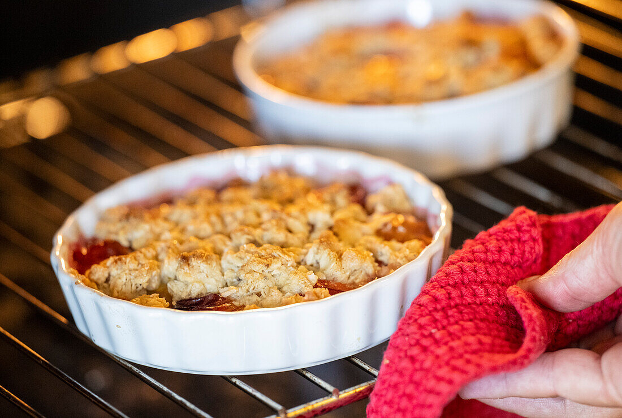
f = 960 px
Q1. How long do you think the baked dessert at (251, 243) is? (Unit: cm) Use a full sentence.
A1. End to end, the baked dessert at (251, 243) spans about 12.8 cm.

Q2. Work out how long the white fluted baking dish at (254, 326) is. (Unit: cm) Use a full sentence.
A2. The span of the white fluted baking dish at (254, 326) along its longest direction is 12.4 cm.

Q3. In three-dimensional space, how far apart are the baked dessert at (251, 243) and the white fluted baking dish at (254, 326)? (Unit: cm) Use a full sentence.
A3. The 3D distance between the baked dessert at (251, 243) and the white fluted baking dish at (254, 326) comes to 4.6 cm.

